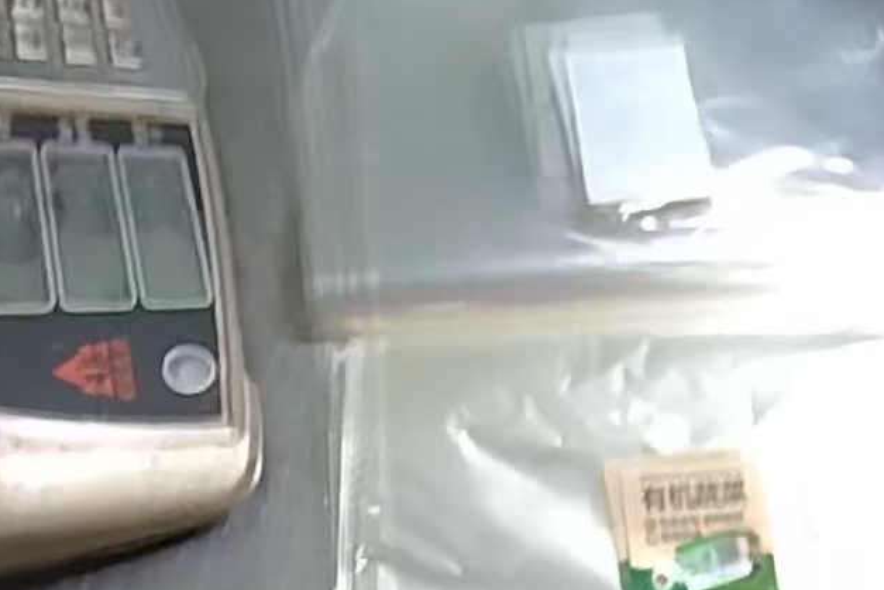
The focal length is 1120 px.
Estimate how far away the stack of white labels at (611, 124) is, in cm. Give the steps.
Edges: (521, 111), (699, 112)
Actual size ≈ 8.1 cm
Apparent size = √((699 - 521)² + (112 - 111)²) = 178 px
Distance from the camera = focal length × actual size / apparent size = 1120 × 8.1 / 178 = 51.0 cm
